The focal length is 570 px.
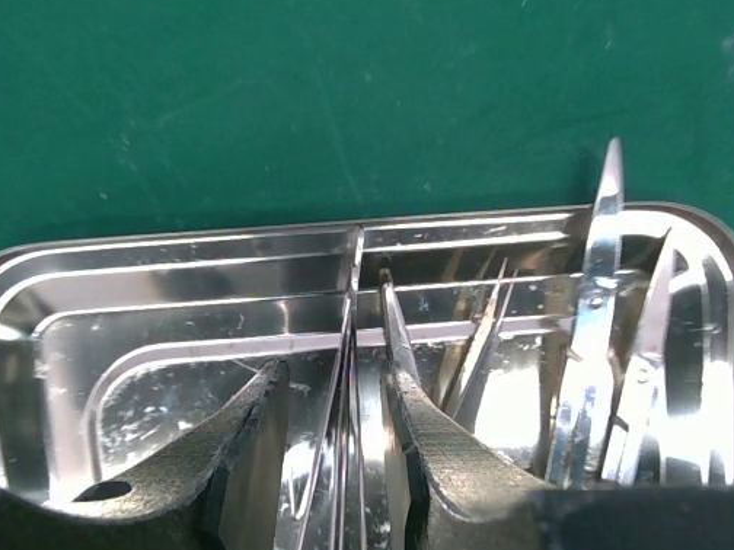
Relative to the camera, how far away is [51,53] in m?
0.164

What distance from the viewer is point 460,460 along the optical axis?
0.083 metres

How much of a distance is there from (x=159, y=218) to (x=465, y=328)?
100mm

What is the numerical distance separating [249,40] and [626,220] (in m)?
0.125

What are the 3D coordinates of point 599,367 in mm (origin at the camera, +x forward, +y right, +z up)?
(180, 74, -29)

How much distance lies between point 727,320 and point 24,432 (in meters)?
0.224

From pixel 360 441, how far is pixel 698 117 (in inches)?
5.79

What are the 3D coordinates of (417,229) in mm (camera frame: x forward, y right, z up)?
(171, 15, 14)

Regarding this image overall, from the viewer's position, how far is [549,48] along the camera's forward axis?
17.1cm

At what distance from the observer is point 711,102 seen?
175 millimetres

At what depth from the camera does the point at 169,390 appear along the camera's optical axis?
0.579 feet

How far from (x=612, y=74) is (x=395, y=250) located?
86 millimetres

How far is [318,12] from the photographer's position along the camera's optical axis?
0.167m

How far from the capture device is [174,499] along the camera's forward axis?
6.6cm

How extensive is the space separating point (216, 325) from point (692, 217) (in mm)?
149

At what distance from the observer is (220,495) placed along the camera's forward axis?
7.1cm

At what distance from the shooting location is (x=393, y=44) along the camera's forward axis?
169mm

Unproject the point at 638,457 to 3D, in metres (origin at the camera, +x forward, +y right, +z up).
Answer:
(0.185, 0.089, -0.060)
